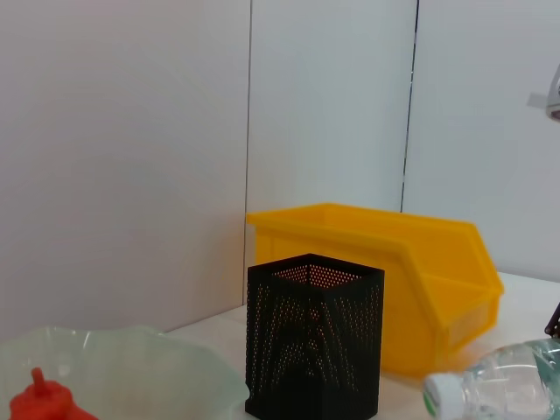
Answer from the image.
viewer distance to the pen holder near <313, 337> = 0.339 meters
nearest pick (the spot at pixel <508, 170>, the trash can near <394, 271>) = the trash can near <394, 271>
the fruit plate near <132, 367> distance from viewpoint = 0.382 meters
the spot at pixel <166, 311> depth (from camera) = 0.532 meters
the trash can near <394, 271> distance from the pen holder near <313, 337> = 0.127 meters
